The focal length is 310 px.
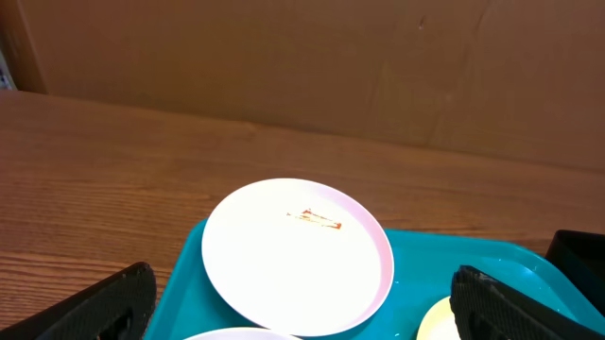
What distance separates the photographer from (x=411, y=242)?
14.18 inches

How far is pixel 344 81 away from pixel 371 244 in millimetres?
344

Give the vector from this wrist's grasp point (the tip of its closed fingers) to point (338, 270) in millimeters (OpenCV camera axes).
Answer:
(36, 65, 209)

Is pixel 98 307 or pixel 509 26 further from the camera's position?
pixel 509 26

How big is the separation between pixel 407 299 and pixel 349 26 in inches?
16.91

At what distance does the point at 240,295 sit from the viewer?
259 mm

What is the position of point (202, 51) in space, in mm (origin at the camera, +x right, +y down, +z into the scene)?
(-182, -216, 550)

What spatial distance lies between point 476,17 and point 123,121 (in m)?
0.627

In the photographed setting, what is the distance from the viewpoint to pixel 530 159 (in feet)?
2.176

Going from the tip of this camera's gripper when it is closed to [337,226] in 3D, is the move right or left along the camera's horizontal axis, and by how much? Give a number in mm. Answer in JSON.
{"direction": "right", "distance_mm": 39}

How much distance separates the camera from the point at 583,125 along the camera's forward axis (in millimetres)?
619

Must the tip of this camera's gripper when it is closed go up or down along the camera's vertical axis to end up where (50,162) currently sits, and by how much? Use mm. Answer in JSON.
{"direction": "up", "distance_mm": 44}

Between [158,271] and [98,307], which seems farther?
[158,271]

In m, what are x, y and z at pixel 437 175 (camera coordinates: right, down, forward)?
(0.235, 0.007, 0.541)

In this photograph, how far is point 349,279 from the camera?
29.7 cm

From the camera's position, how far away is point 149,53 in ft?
1.829

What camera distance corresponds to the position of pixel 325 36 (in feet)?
1.724

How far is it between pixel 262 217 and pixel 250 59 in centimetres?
33.6

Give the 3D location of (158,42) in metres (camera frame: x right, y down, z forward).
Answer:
(-0.261, -0.230, 0.546)

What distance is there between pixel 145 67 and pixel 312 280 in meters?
0.512

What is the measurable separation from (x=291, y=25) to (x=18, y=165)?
43.6 cm

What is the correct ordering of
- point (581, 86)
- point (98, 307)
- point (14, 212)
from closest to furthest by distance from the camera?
point (98, 307), point (14, 212), point (581, 86)

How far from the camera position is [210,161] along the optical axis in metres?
0.460

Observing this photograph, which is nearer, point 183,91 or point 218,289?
point 218,289

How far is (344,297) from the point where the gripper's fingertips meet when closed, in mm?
204

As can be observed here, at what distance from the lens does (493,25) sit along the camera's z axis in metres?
0.516

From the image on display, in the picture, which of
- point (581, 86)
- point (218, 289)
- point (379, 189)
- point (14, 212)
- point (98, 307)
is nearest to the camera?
point (98, 307)
